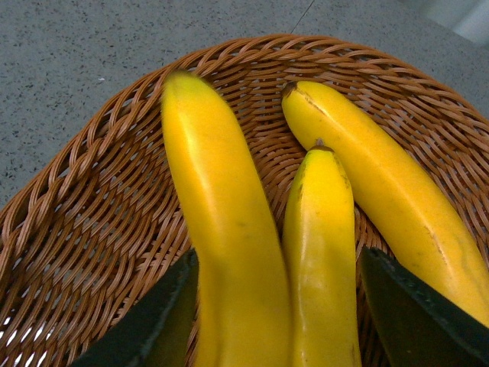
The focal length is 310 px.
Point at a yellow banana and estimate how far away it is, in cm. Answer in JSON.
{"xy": [245, 315], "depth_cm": 11.3}
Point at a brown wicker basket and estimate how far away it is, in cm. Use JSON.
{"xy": [94, 231], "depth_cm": 14.3}
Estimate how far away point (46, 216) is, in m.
0.120
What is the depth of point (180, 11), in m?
0.260
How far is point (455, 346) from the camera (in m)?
0.063
